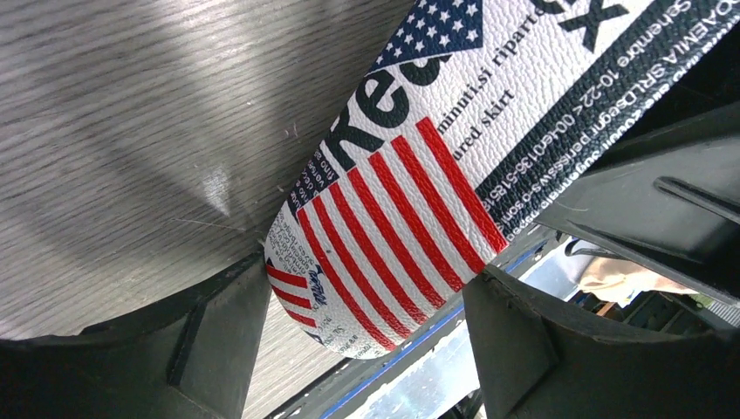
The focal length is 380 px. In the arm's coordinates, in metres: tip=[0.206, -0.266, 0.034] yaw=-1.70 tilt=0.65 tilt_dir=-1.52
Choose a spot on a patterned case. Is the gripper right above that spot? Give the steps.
Patterned case: pixel (410, 201)
Where the gripper would land: (332, 224)
Gap right in the picture ≈ -0.008 m, after correcting for the viewing angle (in raw pixels, the point is right of the landing spot)
Gap up in the picture ≈ 0.055 m
Picture right, in the arm's axes = (cos(yaw), sin(yaw)) = (cos(-1.70), sin(-1.70)) = (-0.129, -0.992)
Picture up, in the arm's axes = (-sin(yaw), cos(yaw)) = (0.992, -0.129)
Move = gap right · picture right + gap up · picture up = -0.008 · (-0.129, -0.992) + 0.055 · (0.992, -0.129) = (0.056, 0.001) m
Goal = tip + move = (0.206, -0.266) + (0.056, 0.001) = (0.262, -0.265) m
Distance to move = √(0.056² + 0.001²) = 0.056 m
Lined up (within 0.02 m)? 0.056 ≥ 0.02, so no
